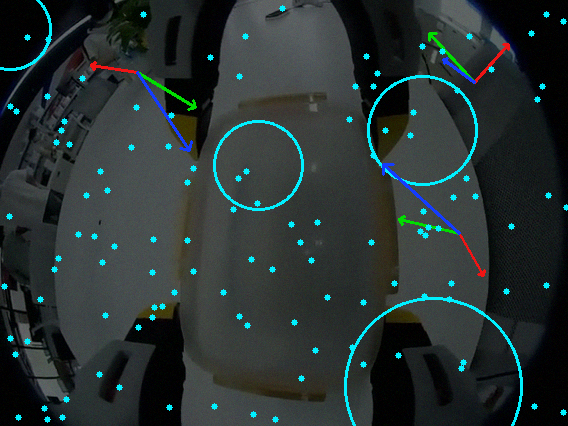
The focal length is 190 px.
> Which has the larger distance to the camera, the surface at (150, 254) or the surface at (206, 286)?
The surface at (150, 254)
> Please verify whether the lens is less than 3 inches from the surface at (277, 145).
No
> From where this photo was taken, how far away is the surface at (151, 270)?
7.3 inches
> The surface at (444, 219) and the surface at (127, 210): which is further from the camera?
The surface at (127, 210)
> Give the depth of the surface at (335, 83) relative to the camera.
7.9 inches
